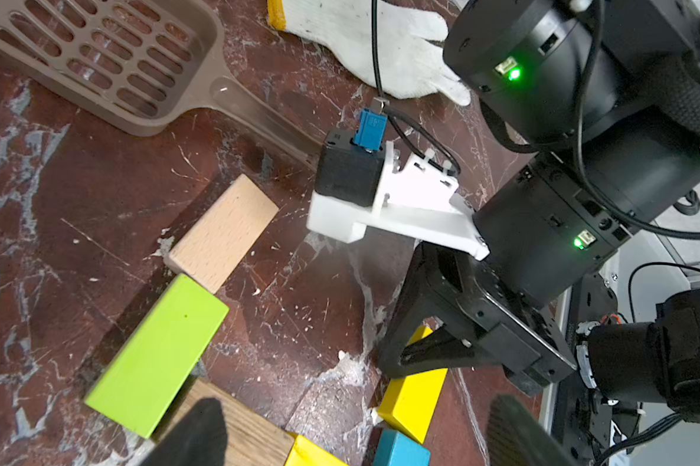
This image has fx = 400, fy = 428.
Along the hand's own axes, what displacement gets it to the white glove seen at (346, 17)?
8mm left; 60mm up; 290mm forward
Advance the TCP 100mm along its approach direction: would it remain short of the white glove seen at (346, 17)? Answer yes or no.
Yes
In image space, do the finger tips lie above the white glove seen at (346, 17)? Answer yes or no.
No
